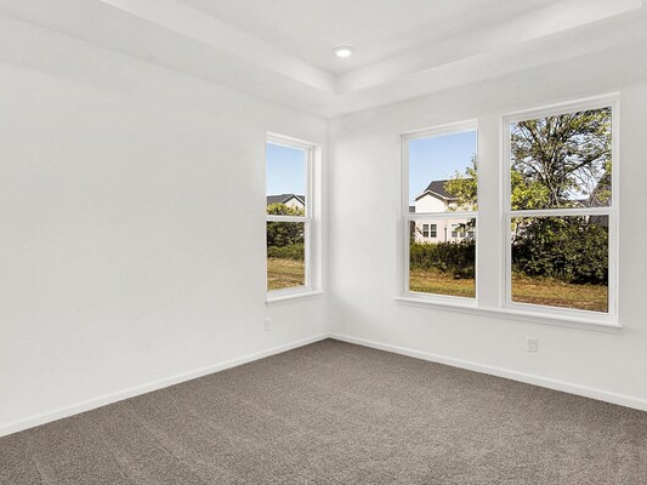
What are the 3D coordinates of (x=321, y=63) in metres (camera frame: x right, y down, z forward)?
(-0.02, -1.60, 3.95)

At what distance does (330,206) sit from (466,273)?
5.51 ft

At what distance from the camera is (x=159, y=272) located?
3444 millimetres

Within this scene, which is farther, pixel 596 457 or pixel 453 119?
pixel 453 119

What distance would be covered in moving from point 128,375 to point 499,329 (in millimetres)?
3024

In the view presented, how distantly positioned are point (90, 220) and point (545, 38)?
11.0 ft

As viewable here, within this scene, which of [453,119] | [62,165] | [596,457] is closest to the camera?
[596,457]

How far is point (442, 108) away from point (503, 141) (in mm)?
653

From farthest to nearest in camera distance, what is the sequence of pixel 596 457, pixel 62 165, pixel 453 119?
pixel 453 119
pixel 62 165
pixel 596 457

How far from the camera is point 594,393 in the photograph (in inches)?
130

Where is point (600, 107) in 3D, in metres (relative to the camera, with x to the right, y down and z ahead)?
(2.07, -1.01, 3.37)

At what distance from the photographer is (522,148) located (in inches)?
148

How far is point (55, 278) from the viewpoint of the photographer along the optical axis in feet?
9.38

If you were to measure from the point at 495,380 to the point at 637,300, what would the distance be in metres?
1.20

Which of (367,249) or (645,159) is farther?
(367,249)

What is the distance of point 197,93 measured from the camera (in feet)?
12.0

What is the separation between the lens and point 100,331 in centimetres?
309

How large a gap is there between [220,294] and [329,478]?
206cm

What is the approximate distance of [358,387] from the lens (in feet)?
11.6

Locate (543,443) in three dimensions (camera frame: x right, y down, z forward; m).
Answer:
(1.28, 1.18, 2.61)

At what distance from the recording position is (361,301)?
15.7 feet

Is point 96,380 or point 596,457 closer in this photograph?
point 596,457

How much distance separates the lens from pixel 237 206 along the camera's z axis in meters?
4.02
